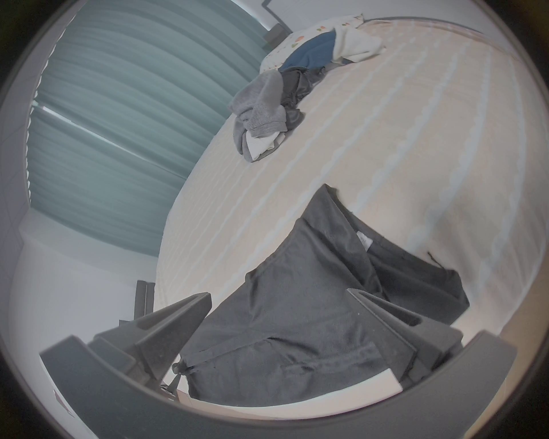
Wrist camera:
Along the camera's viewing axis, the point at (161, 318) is 0.051 m out.
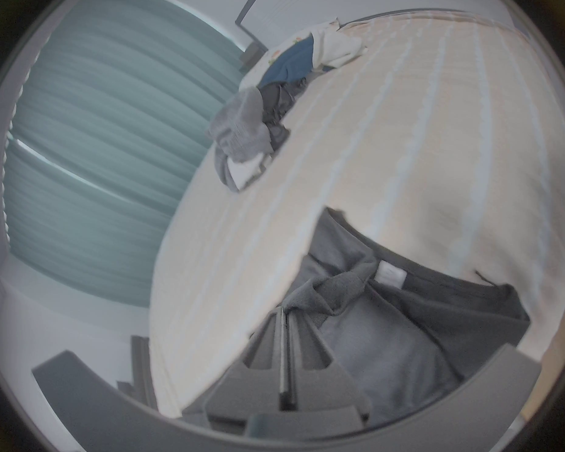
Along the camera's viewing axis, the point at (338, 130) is 0.212 m out.
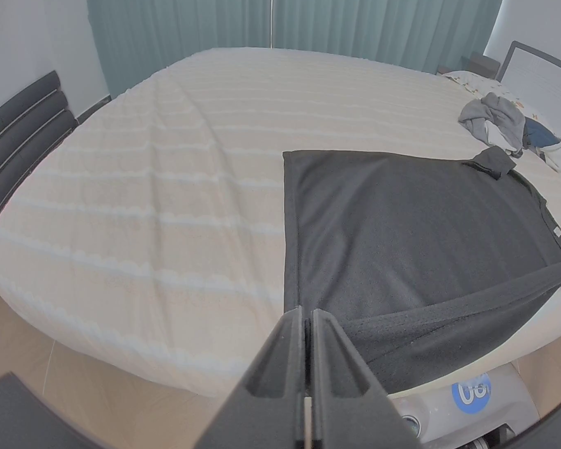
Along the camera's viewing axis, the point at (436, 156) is 0.360 m out.
